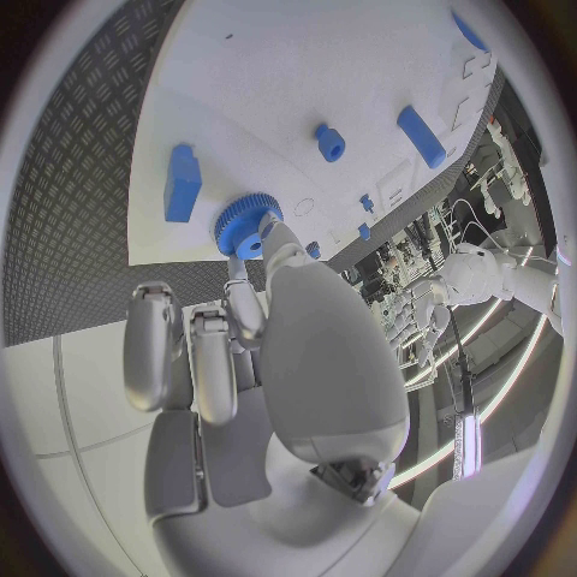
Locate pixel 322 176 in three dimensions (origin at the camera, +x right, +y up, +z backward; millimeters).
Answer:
(34, 78, -124)

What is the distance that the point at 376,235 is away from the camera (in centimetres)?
42.9

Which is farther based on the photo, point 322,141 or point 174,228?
point 174,228

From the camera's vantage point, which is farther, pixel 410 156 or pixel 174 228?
pixel 410 156

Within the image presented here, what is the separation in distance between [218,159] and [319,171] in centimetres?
7.9

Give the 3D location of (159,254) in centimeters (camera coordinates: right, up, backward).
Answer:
(-10.5, 2.4, -11.3)

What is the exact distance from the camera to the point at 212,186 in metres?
0.09

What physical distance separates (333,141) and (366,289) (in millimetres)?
2100

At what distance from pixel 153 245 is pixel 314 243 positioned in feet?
0.71

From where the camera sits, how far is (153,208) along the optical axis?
0.08m

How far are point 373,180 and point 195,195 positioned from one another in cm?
19.7

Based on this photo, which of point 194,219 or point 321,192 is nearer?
point 194,219

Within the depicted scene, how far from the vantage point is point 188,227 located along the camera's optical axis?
0.11 m

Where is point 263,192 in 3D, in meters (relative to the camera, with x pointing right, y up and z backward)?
(-0.015, 0.060, -0.117)

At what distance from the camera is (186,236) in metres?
0.12

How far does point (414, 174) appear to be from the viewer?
0.582 feet

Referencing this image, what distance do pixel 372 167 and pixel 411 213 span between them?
0.42 metres

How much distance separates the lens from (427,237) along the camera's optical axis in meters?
0.60

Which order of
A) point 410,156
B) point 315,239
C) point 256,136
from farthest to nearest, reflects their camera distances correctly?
point 315,239, point 410,156, point 256,136

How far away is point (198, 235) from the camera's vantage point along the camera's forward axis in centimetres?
12.2

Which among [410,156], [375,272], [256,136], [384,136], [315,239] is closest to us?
[256,136]

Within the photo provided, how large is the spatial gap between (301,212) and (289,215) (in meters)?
0.01

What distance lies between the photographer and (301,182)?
124mm
